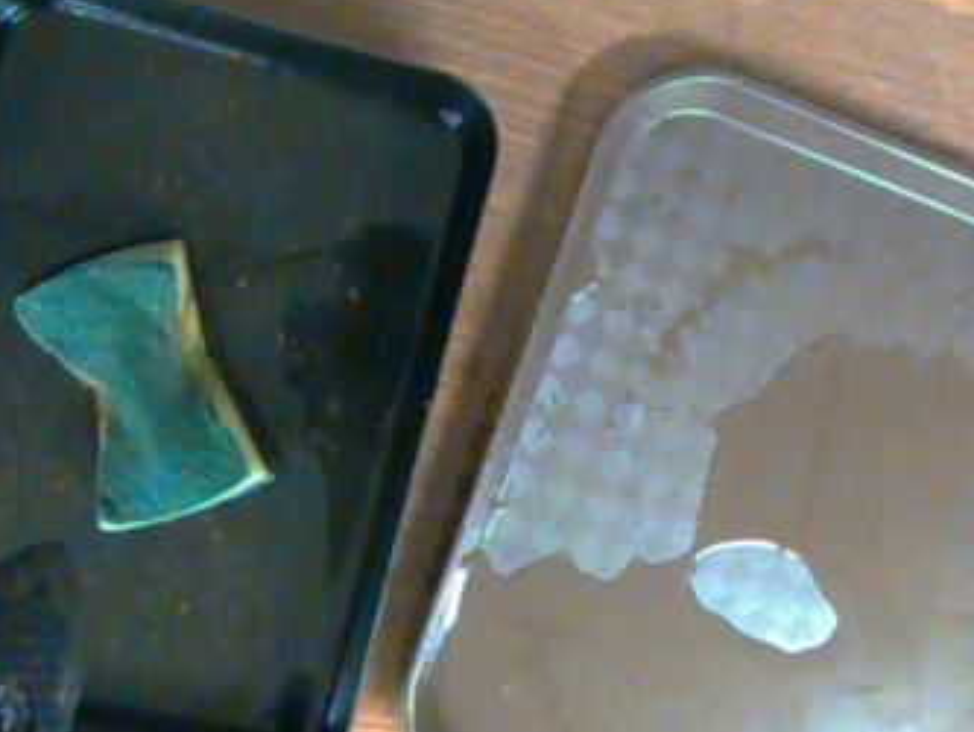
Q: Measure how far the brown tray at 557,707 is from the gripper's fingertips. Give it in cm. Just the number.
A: 31.9
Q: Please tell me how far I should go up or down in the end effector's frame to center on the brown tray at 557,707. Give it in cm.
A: down: 25.7
